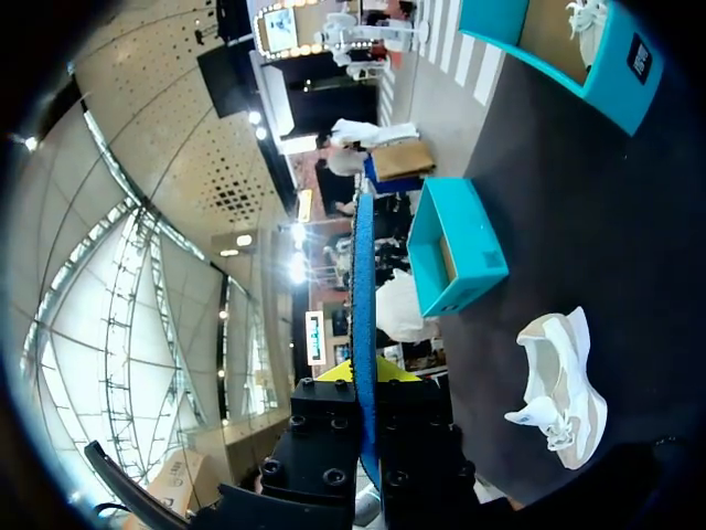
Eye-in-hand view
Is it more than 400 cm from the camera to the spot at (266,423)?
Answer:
yes
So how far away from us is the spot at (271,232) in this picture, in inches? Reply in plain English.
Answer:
Relative to the camera, the spot at (271,232) sits at a depth of 252.6 in.
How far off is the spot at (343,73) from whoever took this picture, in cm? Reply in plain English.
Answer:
The estimated depth of the spot at (343,73) from the camera is 429.1 cm.
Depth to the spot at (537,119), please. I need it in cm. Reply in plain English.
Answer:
In this image, the depth of the spot at (537,119) is roughly 27.0 cm.
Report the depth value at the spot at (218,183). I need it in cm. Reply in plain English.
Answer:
From the viewpoint of this photo, the spot at (218,183) is 546.7 cm away.
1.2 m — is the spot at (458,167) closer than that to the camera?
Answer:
no
